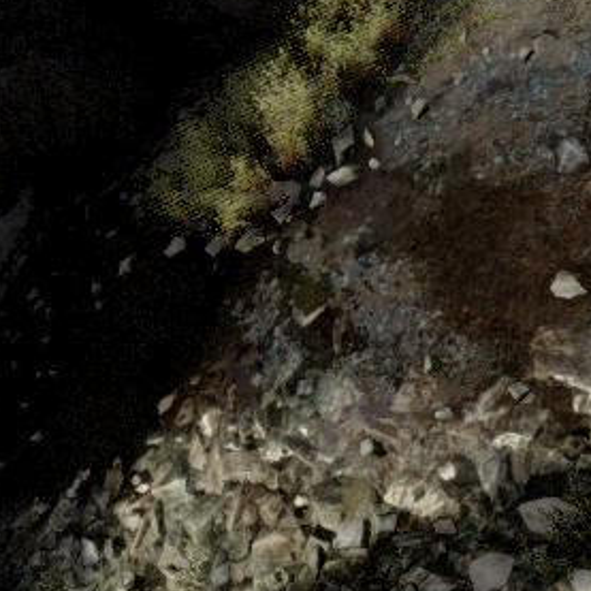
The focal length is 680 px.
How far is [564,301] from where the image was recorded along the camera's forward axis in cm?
258

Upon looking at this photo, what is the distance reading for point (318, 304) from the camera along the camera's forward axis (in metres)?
3.27

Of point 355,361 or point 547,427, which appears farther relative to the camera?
point 355,361

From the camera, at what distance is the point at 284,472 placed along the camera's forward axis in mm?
2831

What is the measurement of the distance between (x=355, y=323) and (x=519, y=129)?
104 cm

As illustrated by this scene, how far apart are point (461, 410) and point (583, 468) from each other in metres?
0.47

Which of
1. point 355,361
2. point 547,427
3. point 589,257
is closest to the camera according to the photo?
point 547,427

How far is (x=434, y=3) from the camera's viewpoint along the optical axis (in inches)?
157

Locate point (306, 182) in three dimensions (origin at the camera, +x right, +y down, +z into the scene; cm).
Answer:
(4, -55, 381)

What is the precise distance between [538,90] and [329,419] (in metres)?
1.63

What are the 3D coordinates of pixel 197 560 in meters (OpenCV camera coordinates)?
(-0.43, 1.16, 2.81)

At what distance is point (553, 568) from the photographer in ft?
6.78

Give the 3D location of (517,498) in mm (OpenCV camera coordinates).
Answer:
(726, 681, 2252)

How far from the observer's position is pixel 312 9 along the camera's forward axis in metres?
4.09

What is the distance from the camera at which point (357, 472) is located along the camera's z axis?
2.64 metres

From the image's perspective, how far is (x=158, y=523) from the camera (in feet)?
10.1

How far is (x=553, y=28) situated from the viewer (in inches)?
133

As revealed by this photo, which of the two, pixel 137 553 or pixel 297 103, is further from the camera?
pixel 297 103

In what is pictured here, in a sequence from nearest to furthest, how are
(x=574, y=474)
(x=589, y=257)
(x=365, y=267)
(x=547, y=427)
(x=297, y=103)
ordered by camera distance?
(x=574, y=474) < (x=547, y=427) < (x=589, y=257) < (x=365, y=267) < (x=297, y=103)

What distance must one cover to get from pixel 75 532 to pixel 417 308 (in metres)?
2.08

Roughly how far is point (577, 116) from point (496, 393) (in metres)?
1.21

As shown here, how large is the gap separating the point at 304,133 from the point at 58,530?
251 cm
